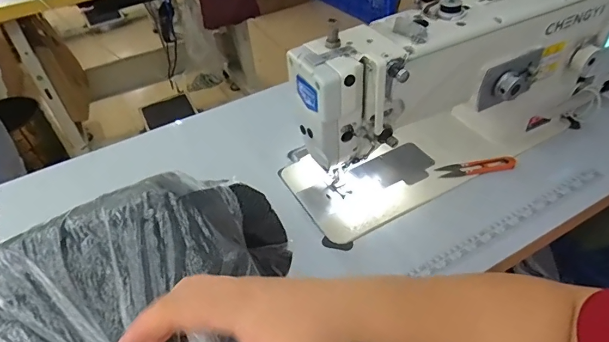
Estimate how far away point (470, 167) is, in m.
0.64
